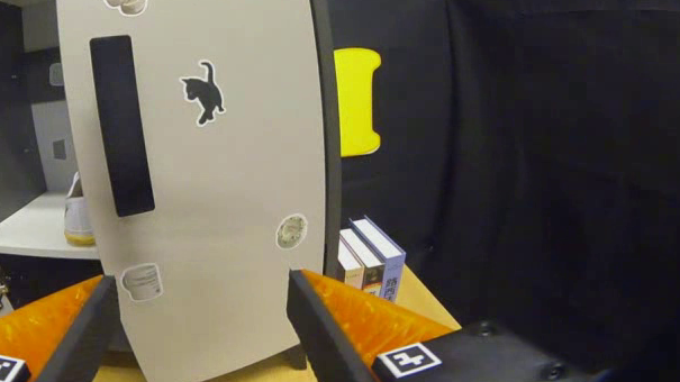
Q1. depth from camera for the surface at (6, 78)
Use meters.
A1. 0.380 m

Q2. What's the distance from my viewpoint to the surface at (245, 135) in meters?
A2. 0.330 m

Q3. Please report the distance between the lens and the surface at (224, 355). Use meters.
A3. 0.418 m

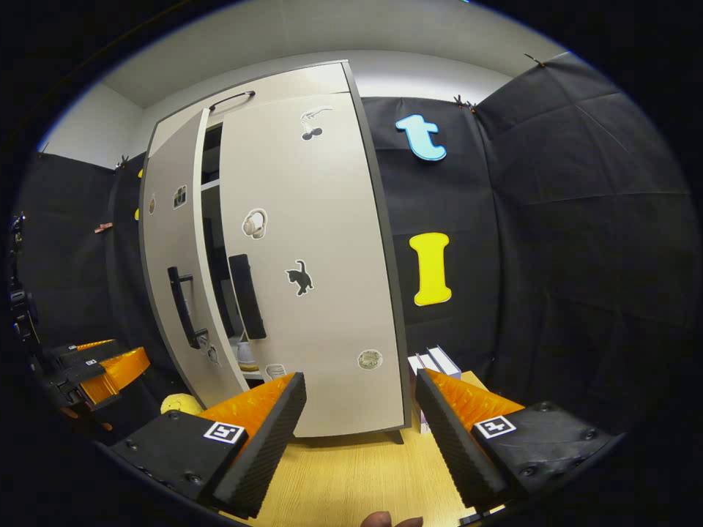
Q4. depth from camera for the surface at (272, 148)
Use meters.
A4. 0.352 m

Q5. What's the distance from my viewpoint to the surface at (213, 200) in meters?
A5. 0.502 m

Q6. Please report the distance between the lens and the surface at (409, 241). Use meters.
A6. 0.873 m

